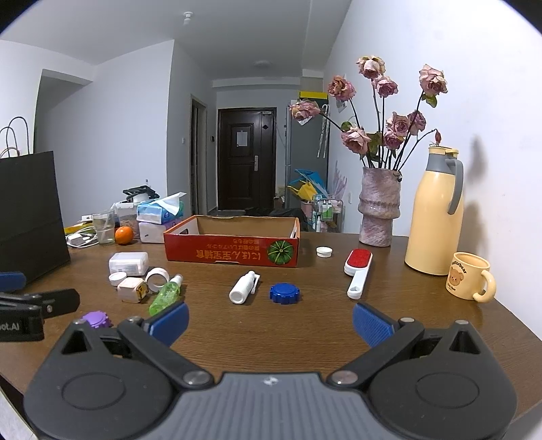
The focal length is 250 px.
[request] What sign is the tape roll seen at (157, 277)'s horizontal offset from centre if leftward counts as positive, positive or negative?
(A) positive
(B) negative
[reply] (A)
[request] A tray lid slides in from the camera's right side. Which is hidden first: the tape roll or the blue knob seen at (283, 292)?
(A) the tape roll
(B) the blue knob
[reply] (B)
